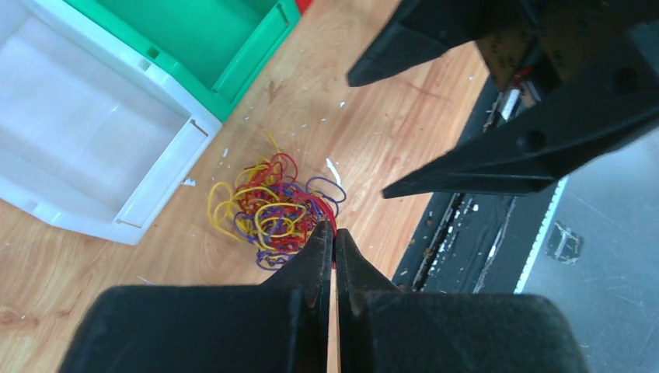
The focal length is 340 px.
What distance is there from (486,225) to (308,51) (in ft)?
0.923

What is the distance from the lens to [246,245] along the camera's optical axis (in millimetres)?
317

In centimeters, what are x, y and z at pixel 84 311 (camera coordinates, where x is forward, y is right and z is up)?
(27.7, -21.0, -10.2)

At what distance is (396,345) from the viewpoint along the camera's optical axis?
3.1cm

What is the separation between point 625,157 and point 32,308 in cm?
69.5

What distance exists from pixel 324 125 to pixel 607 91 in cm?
26.3

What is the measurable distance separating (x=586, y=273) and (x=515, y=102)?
0.807 feet

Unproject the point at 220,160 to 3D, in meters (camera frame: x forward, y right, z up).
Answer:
(0.310, -0.106, 0.027)

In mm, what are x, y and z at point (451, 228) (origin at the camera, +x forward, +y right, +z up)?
(384, 133, -44)

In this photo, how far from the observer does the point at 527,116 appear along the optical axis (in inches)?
4.63

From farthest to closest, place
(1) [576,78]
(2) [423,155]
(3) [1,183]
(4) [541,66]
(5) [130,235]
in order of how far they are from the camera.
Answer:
(2) [423,155] > (5) [130,235] > (3) [1,183] > (4) [541,66] > (1) [576,78]

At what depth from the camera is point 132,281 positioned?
0.945ft

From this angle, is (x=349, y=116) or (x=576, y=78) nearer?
(x=576, y=78)

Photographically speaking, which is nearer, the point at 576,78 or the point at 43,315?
the point at 576,78

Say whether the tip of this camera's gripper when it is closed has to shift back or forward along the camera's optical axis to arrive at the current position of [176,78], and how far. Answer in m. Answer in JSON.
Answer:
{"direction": "forward", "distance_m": 0.081}

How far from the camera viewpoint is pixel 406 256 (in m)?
0.372

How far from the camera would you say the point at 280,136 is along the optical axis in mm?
326

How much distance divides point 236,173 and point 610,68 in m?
0.280

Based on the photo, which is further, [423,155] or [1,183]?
[423,155]

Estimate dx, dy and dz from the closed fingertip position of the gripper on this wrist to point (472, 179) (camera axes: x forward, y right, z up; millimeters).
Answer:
(20, 70, 24)

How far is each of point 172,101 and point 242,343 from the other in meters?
0.261

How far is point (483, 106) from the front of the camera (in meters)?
0.402

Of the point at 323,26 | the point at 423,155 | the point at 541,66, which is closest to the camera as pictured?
the point at 541,66

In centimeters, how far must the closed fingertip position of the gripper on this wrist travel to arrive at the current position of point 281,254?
17.7

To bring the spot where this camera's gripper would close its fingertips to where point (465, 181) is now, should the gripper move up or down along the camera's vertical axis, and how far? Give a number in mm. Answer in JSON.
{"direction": "up", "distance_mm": 23}

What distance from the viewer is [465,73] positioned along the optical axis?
0.390 m

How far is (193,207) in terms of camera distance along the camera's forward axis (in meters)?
0.303
